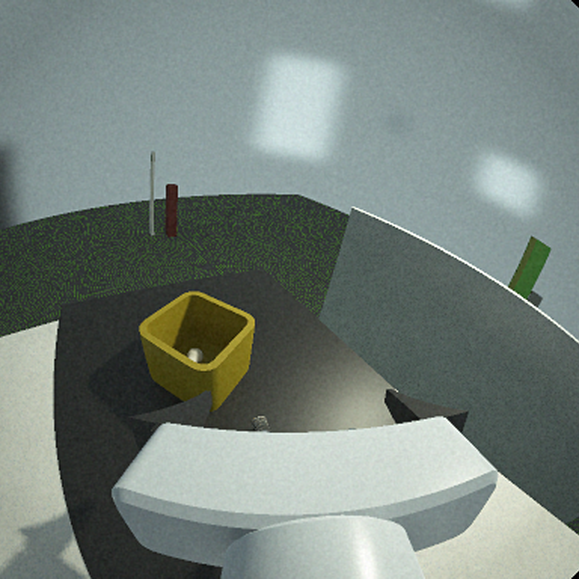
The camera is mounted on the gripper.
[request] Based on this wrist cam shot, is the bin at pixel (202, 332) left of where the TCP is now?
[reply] Yes.
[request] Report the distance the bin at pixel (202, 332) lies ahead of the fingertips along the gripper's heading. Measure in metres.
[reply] Approx. 0.181 m.
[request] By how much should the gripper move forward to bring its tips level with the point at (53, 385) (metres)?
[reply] Approx. 0.055 m.
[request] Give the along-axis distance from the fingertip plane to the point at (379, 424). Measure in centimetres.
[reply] Approx. 11.0 cm.
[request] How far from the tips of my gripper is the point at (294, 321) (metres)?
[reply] Approx. 0.263 m.
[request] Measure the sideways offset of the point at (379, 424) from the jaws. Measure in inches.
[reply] 4.1 in to the right.
